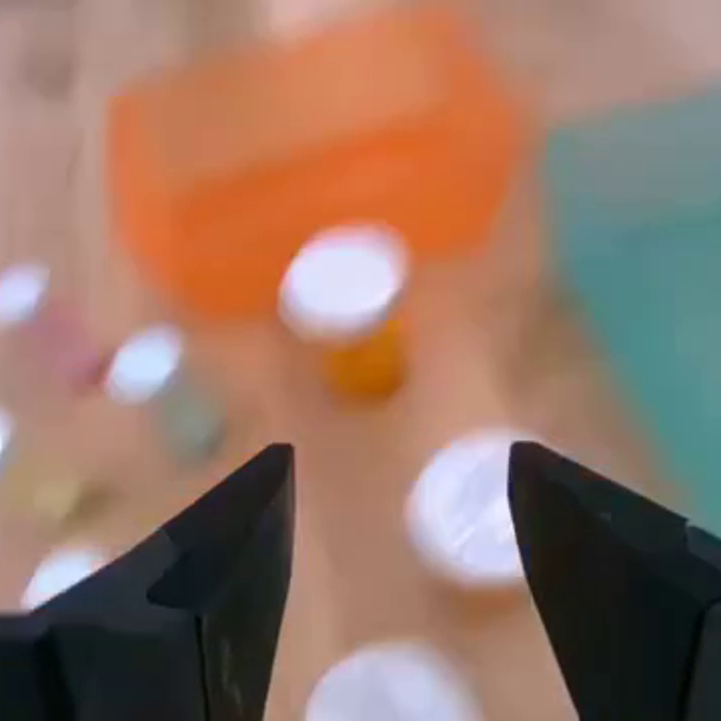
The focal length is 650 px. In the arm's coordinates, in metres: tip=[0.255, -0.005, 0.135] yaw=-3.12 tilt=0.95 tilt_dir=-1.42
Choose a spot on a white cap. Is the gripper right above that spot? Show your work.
White cap: pixel (465, 503)
Where the gripper would land: (459, 630)
Error right in the image: about 0.007 m
Error up in the image: about 0.025 m
Image right, in the arm's axes = (cos(yaw), sin(yaw)) = (cos(-3.12), sin(-3.12)) = (-1.000, -0.022)
Image up, in the arm's axes = (-sin(yaw), cos(yaw)) = (0.022, -1.000)
Move = error right * image right + error up * image up = 0.007 * (-1.000, -0.022) + 0.025 * (0.022, -1.000) = (-0.006, -0.025) m
New position = tip + move = (0.255, -0.005) + (-0.006, -0.025) = (0.249, -0.030) m
Length of the move = sqrt((-0.006)^2 + (-0.025)^2) = 0.026 m
Lined up (within 0.02 m)? 0.026 >= 0.02, so no
